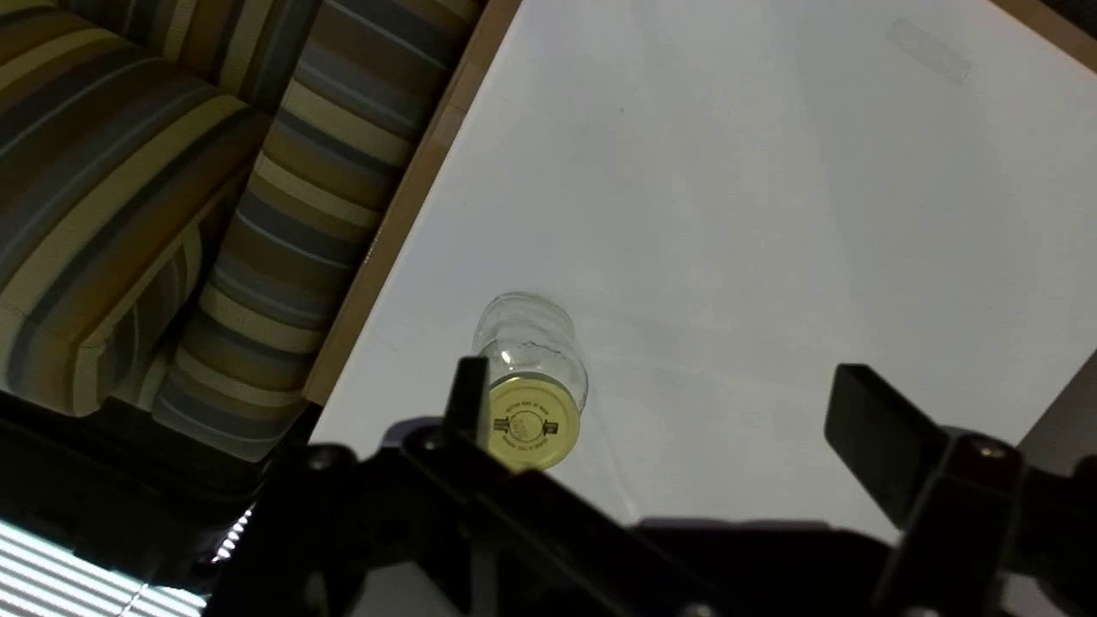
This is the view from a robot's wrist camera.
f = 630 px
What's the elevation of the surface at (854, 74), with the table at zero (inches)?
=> It's 0.0 inches up.
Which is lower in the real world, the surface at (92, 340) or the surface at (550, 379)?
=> The surface at (92, 340) is lower.
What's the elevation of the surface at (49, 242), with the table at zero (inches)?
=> Its height is 1.2 inches.
